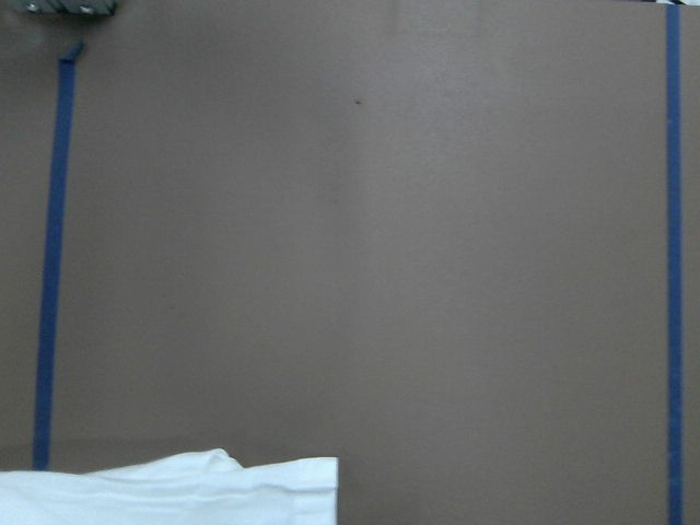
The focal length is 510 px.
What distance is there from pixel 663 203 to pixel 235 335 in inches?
11.72

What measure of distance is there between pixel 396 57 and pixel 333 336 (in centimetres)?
19.0

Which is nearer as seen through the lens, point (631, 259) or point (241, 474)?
point (241, 474)

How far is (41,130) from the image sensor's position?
0.320m

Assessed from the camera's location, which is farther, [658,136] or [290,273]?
[658,136]

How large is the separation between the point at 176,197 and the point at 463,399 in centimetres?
22.4

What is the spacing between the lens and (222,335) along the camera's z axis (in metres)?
0.317

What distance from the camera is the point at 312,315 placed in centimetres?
32.1

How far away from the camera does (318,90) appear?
0.335 m

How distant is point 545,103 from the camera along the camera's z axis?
34.4 cm

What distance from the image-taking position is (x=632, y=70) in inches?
13.76

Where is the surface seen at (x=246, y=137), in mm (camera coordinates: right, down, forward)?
(-68, -80, 329)

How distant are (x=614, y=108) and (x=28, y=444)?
17.09 inches

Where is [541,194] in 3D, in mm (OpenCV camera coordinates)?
(127, -45, 338)

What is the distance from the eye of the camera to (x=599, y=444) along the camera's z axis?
326 millimetres

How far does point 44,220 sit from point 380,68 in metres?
0.236

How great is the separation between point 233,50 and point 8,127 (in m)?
0.150

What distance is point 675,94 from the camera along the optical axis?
13.79 inches

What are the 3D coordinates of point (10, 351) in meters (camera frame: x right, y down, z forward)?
(-0.208, 0.055, 0.307)

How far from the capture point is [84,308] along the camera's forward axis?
31.2cm

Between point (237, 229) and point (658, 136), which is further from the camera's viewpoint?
point (658, 136)
